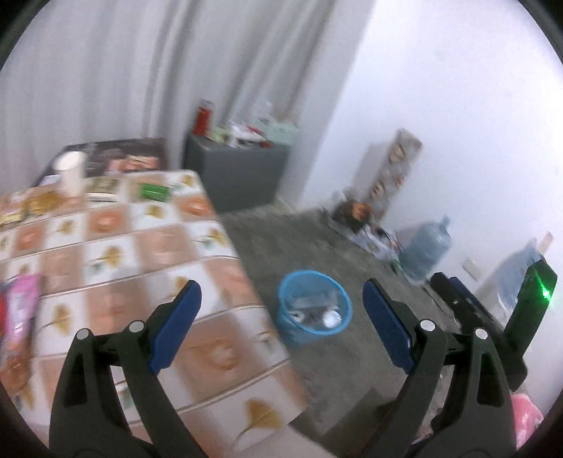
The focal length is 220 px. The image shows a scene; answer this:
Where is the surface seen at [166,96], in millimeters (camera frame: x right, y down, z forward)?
(-566, -616, 799)

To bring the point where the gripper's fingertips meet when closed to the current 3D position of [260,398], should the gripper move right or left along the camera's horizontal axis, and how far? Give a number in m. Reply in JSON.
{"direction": "left", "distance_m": 0.026}

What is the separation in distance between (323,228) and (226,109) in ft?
3.272

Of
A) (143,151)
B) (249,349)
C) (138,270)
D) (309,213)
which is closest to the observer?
(249,349)

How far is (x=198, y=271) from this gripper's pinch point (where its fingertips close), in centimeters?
21.8

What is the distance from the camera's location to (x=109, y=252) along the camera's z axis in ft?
0.856

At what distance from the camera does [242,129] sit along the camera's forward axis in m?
1.130

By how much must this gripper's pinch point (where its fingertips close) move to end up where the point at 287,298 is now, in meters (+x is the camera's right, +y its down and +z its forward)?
(0.016, 0.242, 0.644)

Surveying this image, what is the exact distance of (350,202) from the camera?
1392mm

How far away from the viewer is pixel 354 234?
1335mm

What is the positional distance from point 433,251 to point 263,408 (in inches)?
54.17

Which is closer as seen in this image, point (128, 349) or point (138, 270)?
point (128, 349)

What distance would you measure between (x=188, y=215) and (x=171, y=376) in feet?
0.996

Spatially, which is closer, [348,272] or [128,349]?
[128,349]

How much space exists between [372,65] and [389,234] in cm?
117.5

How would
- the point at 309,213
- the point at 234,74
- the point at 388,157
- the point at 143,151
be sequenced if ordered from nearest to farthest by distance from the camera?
the point at 143,151
the point at 234,74
the point at 388,157
the point at 309,213

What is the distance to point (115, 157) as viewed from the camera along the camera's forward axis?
1.917 ft

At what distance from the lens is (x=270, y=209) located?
1428 mm

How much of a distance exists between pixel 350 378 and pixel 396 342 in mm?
820

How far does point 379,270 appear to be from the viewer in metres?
1.255

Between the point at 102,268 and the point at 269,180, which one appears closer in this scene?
the point at 102,268

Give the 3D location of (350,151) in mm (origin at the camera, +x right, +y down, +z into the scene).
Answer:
(479, -523, 1445)

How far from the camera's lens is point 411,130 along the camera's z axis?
126.0 cm

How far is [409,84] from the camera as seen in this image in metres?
1.154

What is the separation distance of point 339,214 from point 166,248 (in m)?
1.168

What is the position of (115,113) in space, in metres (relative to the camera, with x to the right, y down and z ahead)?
(-0.819, -0.538, 0.709)

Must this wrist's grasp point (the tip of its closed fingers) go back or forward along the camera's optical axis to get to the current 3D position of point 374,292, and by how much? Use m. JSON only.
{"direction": "back", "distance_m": 0.036}
